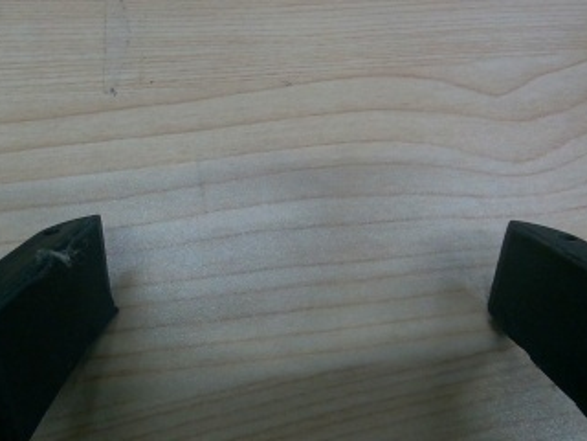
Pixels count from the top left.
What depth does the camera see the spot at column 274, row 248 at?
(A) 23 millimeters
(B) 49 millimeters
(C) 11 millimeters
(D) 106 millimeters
(D)
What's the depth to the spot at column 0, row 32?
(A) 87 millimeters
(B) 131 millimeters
(B)
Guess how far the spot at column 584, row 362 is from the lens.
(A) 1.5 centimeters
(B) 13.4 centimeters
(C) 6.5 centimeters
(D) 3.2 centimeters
(C)
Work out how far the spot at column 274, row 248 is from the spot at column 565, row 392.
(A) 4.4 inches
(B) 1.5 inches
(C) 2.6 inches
(C)
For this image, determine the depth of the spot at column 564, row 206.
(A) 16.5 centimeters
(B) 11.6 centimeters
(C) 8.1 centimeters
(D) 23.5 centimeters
(B)
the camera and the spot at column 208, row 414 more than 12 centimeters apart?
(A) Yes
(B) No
(B)
